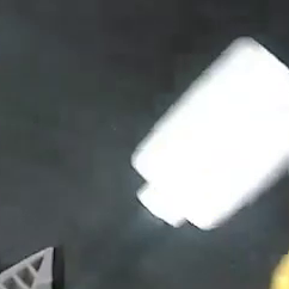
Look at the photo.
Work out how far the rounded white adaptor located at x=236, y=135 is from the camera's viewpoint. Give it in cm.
Estimated at 16.3cm.
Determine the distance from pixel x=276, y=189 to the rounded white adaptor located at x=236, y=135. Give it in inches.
The distance is about 0.9in.
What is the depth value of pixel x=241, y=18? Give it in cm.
17.1cm from the camera.
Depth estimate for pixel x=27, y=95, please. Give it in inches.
Estimated at 7.6in.
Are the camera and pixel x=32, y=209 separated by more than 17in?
No.
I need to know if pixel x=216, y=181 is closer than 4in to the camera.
No.
